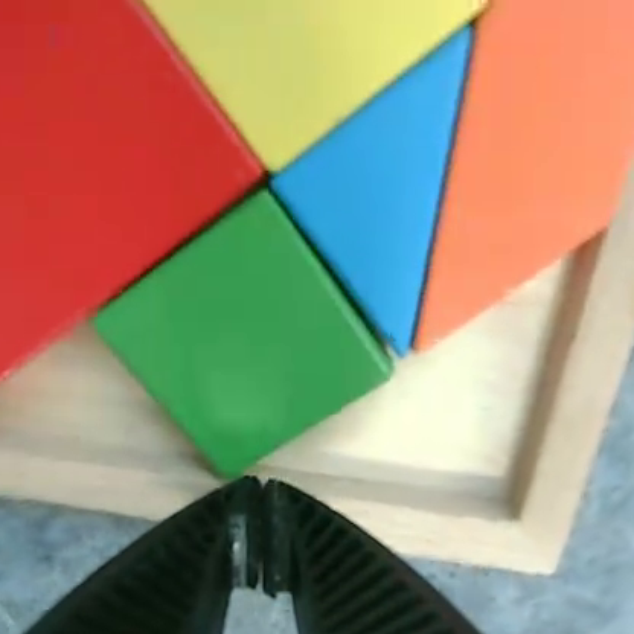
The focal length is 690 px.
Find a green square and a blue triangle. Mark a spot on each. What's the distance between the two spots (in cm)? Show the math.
Green square: pixel (241, 328), depth ≈ 10.8 cm
Blue triangle: pixel (392, 229), depth ≈ 10.2 cm
Offset across the image ≈ 2.7 cm
Depth offset = 10.8 - 10.2 = 0.6 cm
Total distance = sqrt(offset across the image^2 + depth offset^2) = sqrt(2.7^2 + 0.6^2) = 2.8 cm
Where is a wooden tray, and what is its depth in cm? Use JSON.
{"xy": [34, 476], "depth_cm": 12.1}
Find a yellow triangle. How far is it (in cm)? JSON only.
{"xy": [293, 63], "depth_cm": 9.4}
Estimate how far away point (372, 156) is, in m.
0.098
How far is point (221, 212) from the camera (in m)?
0.103
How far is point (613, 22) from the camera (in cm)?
9.3
